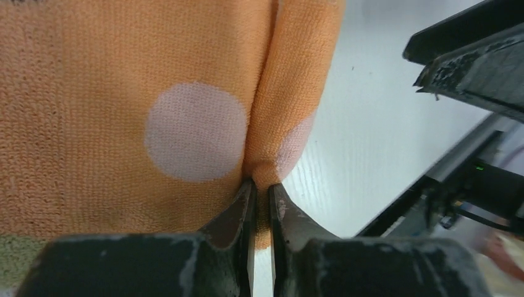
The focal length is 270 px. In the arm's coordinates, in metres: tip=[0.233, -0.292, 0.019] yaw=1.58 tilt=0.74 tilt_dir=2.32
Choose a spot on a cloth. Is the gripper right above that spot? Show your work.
Cloth: pixel (123, 92)
Spot straight below the gripper: (257, 179)
Gap right in the image ≈ -0.059 m
Gap up in the image ≈ 0.057 m
Image right, in the arm's axes = (cos(yaw), sin(yaw)) = (cos(1.58), sin(1.58)) = (-0.009, 1.000)
Image up, in the arm's axes = (-sin(yaw), cos(yaw)) = (-1.000, -0.009)
Move = gap right × image right + gap up × image up = -0.059 × (-0.009, 1.000) + 0.057 × (-1.000, -0.009) = (-0.056, -0.060) m
New position = tip + move = (0.233, -0.292) + (-0.056, -0.060) = (0.177, -0.352) m
Length of the move = √((-0.056)² + (-0.060)²) = 0.082 m
Lined up (within 0.02 m)? 0.082 ≥ 0.02, so no
